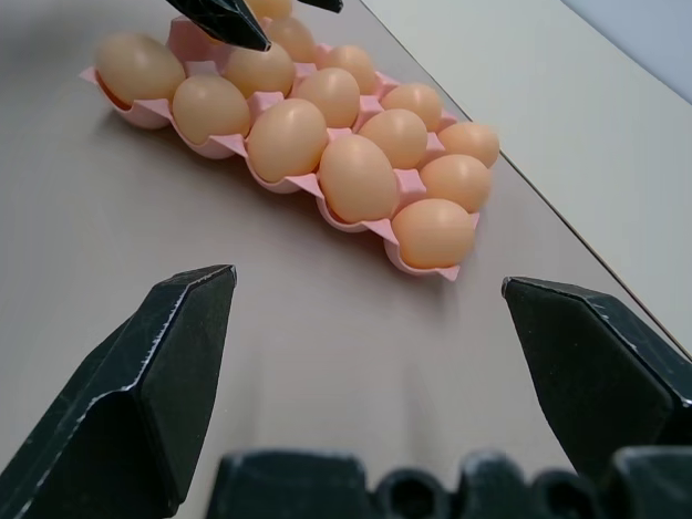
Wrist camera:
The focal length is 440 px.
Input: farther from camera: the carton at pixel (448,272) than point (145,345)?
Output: yes
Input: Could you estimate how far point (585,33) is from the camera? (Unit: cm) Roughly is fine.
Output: 61 centimetres
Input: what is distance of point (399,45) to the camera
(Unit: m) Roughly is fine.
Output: 0.42 metres
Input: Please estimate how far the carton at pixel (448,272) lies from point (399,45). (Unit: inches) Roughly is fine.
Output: 11 inches
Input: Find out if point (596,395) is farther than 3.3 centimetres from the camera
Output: yes
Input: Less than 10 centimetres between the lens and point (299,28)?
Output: no
